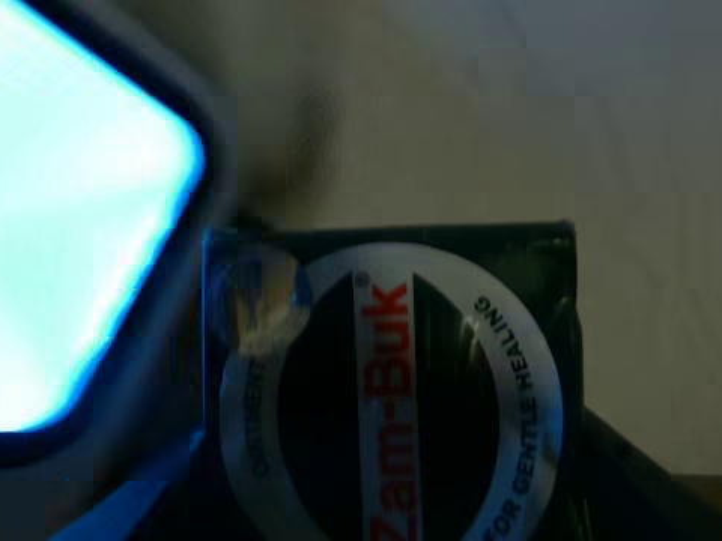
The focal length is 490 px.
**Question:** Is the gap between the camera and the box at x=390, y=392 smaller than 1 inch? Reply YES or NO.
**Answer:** NO

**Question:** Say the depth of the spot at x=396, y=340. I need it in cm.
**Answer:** Close to 7.5 centimetres.

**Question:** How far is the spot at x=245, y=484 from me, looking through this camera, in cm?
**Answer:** It's 7.2 centimetres away.

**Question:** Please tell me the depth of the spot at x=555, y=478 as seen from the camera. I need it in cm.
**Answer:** That's 7.2 centimetres.

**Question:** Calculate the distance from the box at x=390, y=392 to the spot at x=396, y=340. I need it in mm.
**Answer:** About 8 millimetres, straight-line.

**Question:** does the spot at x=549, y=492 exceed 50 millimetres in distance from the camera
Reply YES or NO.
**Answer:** YES

